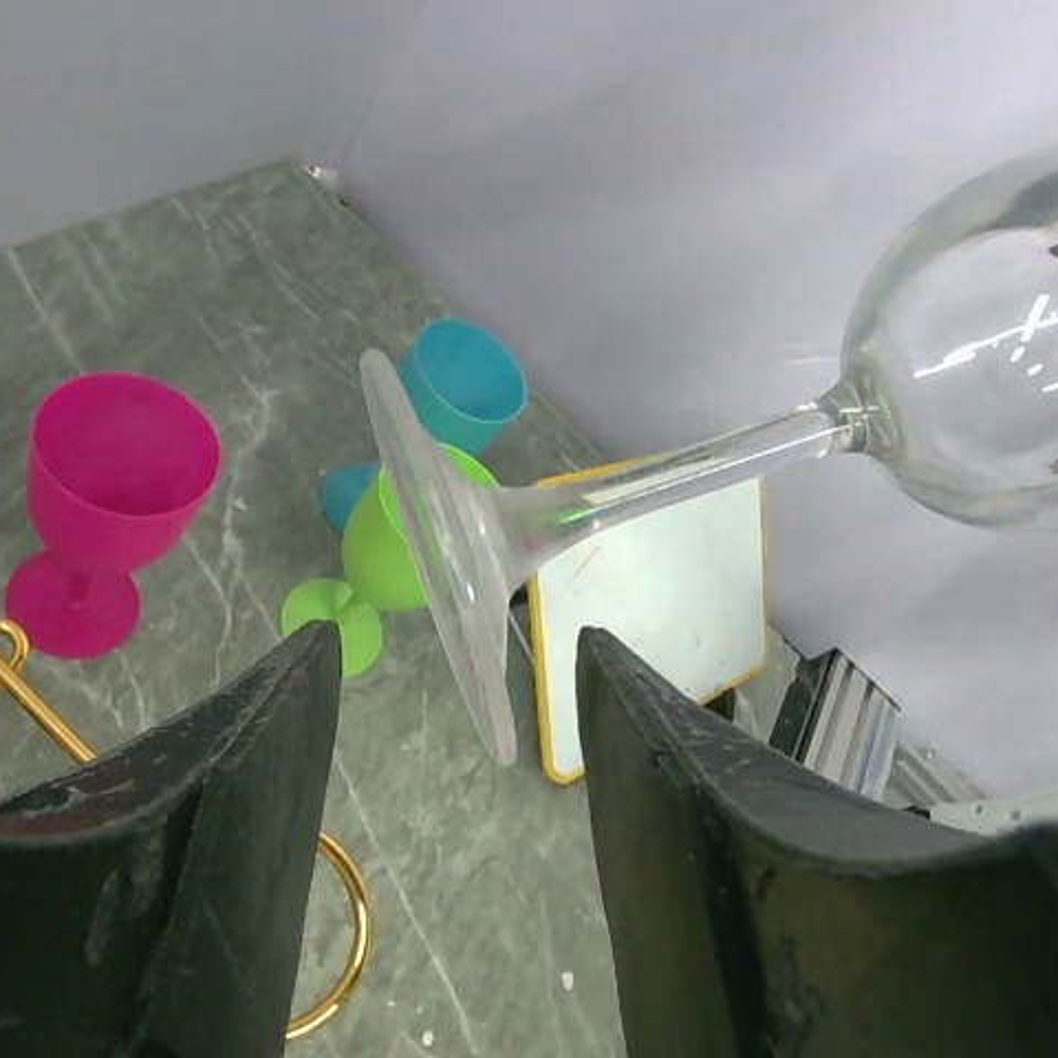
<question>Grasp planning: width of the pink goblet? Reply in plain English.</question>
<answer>From the image, the width of the pink goblet is estimated at 6.9 centimetres.</answer>
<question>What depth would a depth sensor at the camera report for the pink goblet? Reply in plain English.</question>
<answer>The distance from the camera to the pink goblet is 44.7 centimetres.</answer>
